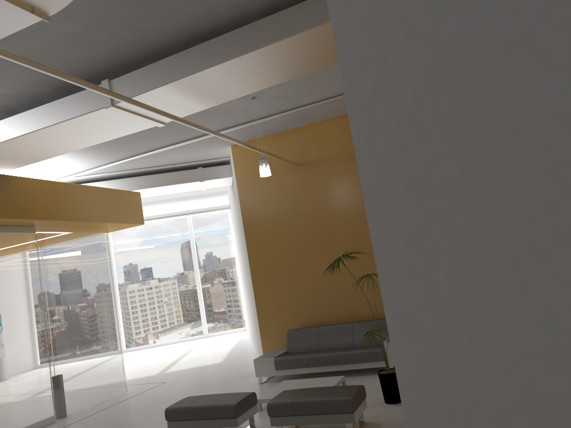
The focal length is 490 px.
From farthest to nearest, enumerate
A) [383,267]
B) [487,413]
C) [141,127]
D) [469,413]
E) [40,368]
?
[40,368] > [141,127] > [383,267] > [469,413] > [487,413]

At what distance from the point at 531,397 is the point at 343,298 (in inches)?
321

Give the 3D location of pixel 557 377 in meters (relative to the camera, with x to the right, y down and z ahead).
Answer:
(0.48, 0.29, 0.88)

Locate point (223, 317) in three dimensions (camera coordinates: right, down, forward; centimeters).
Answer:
(-219, 367, 1744)

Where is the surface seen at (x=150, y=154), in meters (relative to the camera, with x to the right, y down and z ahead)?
(-2.64, -1.17, 9.70)

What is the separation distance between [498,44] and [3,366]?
27.9ft

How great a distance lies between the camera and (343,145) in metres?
9.16

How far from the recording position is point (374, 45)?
4.95 feet

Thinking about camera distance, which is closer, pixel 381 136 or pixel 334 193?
pixel 381 136

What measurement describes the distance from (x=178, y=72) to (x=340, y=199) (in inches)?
179

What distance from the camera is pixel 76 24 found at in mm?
4804

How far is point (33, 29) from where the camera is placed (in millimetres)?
4767

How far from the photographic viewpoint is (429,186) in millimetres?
1276

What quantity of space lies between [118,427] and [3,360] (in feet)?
6.92

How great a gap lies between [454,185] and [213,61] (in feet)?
14.7

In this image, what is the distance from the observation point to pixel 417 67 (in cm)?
124

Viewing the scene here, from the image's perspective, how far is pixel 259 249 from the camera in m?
9.72

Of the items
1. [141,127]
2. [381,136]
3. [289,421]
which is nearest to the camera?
[381,136]

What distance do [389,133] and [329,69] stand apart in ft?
18.9

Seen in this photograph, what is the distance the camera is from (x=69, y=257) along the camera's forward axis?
29.8 ft

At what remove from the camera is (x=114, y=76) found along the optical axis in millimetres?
6063

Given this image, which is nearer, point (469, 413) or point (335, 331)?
point (469, 413)

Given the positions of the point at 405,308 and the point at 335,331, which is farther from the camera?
the point at 335,331
